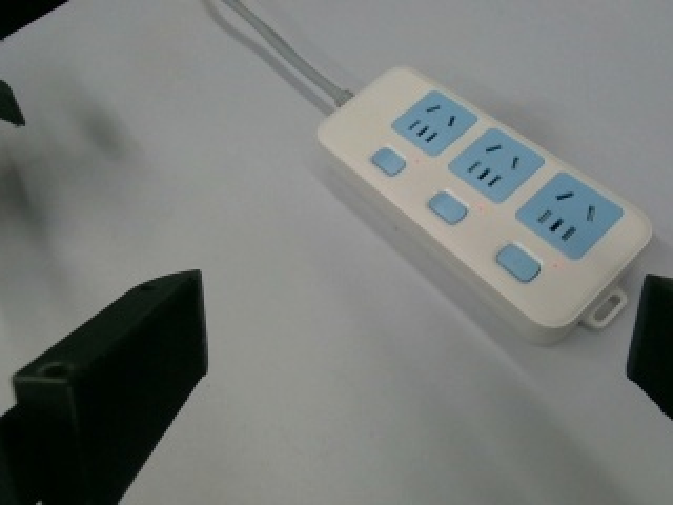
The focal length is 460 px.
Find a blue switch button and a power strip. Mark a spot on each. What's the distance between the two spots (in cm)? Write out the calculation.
Blue switch button: pixel (514, 257), depth ≈ 19.7 cm
Power strip: pixel (528, 230), depth ≈ 20.1 cm
Offset in the image plane ≈ 1.4 cm
Depth offset = 20.1 - 19.7 = 0.4 cm
Straight-line distance = √(offset in the image plane² + depth offset²) = √(1.4² + 0.4²) = 1.5 cm
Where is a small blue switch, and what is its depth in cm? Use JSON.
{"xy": [388, 158], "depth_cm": 23.4}
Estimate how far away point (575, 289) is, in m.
0.186
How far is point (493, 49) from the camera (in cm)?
29.3
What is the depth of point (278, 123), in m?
0.300
